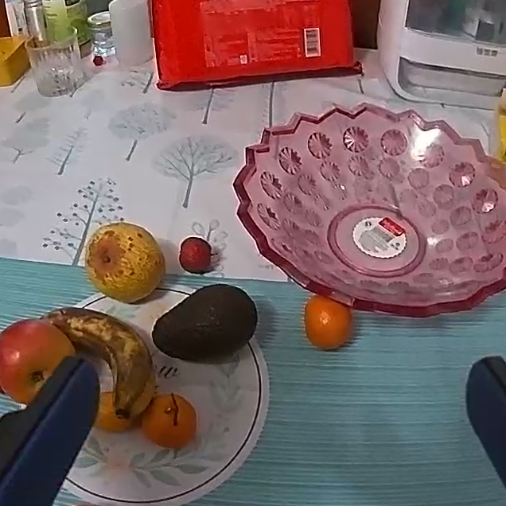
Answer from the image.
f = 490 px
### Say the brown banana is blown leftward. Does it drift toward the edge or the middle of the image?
The edge.

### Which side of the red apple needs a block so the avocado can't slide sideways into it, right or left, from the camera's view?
Right.

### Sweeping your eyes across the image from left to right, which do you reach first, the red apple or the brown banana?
The red apple.

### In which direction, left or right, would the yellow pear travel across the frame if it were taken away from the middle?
Left.

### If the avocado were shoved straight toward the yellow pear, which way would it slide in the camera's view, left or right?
Left.

